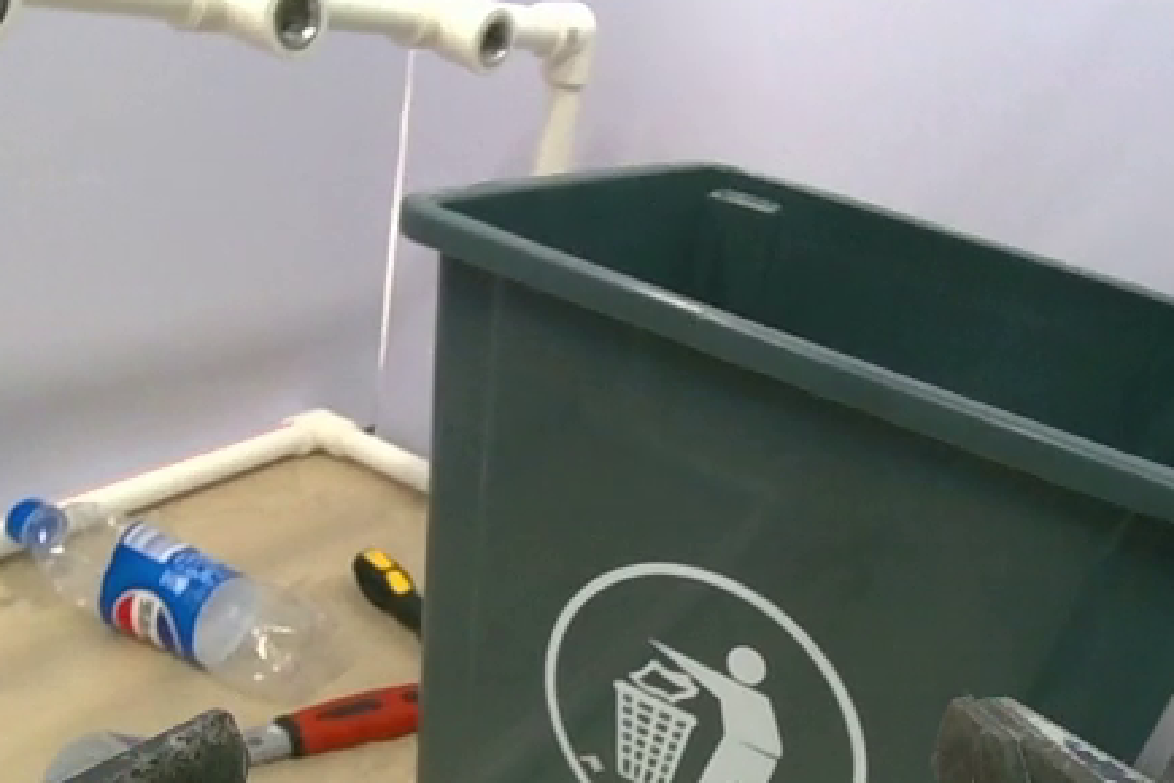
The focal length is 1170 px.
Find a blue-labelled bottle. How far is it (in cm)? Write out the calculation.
Position in the image: (165, 595)
Edges: (144, 642), (190, 547)
Size in the image = √((190 - 144)² + (642 - 547)²) = 106 px
True size ≈ 6.3 cm
Distance from the camera = focal length · true size / size in the image = 1170 · 6.3 / 106 = 69.5 cm
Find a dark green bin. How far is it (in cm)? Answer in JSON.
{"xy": [835, 441], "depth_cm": 35.6}
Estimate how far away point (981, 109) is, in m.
0.757
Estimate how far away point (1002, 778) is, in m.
0.126
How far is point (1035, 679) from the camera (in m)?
0.360
